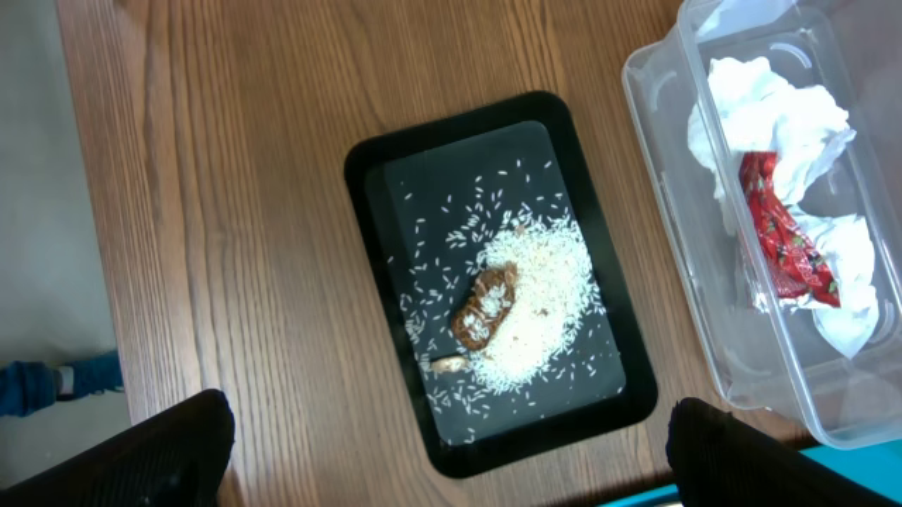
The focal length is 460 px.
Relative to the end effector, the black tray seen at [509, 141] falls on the right.
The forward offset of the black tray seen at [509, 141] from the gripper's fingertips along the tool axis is 13.0 in.
